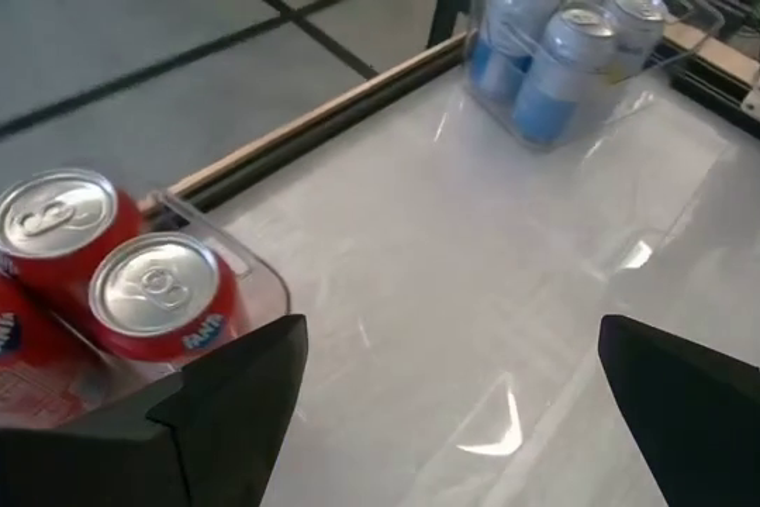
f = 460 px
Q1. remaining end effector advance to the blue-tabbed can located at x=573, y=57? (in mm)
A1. 336 millimetres

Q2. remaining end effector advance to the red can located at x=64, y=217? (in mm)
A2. 116 millimetres

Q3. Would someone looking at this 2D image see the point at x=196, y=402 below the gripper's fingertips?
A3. yes

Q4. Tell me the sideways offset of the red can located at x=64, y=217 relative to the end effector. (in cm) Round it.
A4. left 18 centimetres

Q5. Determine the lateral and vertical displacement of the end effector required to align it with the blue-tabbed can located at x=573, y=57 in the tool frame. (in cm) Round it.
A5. right 12 centimetres; up 9 centimetres

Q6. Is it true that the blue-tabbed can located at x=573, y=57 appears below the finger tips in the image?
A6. no

